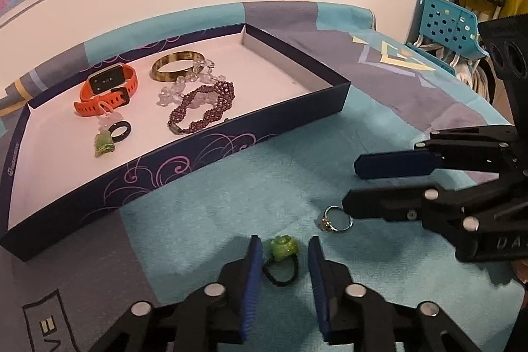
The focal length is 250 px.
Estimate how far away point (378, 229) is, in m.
0.144
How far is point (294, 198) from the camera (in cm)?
15.1
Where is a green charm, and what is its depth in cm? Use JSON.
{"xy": [284, 246], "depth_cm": 12.3}
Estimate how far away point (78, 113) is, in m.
0.175
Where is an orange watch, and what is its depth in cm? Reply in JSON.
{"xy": [114, 94], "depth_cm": 17.2}
